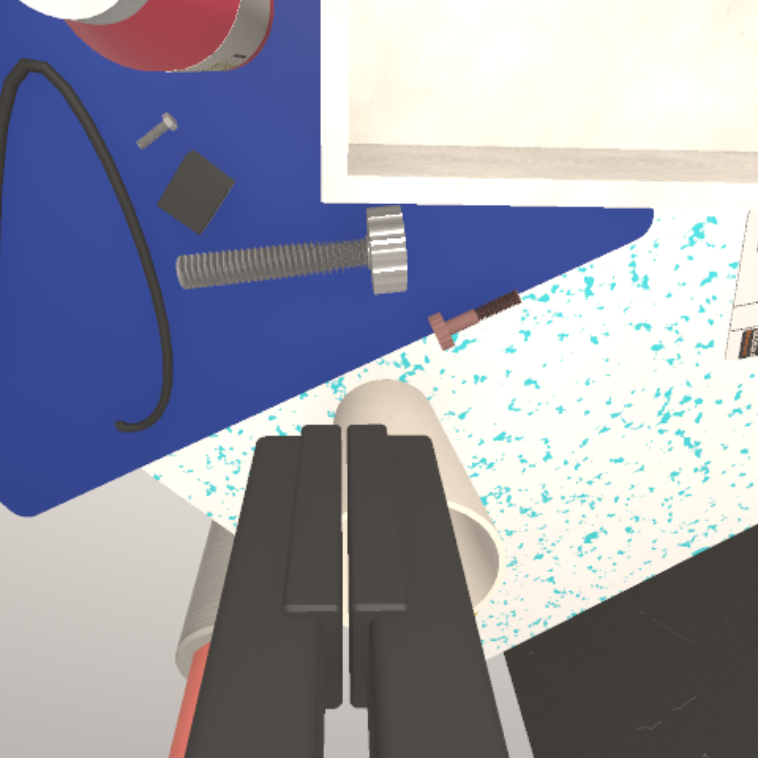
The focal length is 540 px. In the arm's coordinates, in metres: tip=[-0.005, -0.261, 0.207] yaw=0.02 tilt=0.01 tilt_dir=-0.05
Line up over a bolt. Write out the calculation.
Bolt: at (310, 258)
Spot straight below the gripper: (338, 222)
Offset right in the picture: about -0.012 m
Offset up in the picture: about -0.010 m
Picture right, in the arm's axes = (cos(yaw), sin(yaw)) = (cos(0.02), sin(0.02)) = (1.000, 0.020)
Picture up, in the arm's axes = (-sin(yaw), cos(yaw)) = (-0.020, 1.000)
Move = offset right * picture right + offset up * picture up = -0.012 * (1.000, 0.020) + (-0.010) * (-0.020, 1.000) = (-0.012, -0.010) m
Goal = tip + move = (-0.005, -0.261) + (-0.012, -0.010) = (-0.017, -0.271) m
Distance to move = sqrt((-0.012)^2 + (-0.010)^2) = 0.016 m
Already lined up (within 0.02 m)? 0.016 < 0.02, so yes
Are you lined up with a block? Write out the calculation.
Block: at (195, 191)
Spot straight below the gripper: (338, 222)
Offset right in the picture: about -0.062 m
Offset up in the picture: about 0.018 m
Picture right, in the arm's axes = (cos(yaw), sin(yaw)) = (cos(0.02), sin(0.02)) = (1.000, 0.020)
Picture up, in the arm's axes = (-sin(yaw), cos(yaw)) = (-0.020, 1.000)
Move = offset right * picture right + offset up * picture up = -0.062 * (1.000, 0.020) + 0.018 * (-0.020, 1.000) = (-0.062, 0.017) m
Goal = tip + move = (-0.005, -0.261) + (-0.062, 0.017) = (-0.067, -0.244) m
Distance to move = sqrt((-0.062)^2 + 0.017^2) = 0.064 m
Lined up (within 0.02 m)? 0.064 >= 0.02, so no
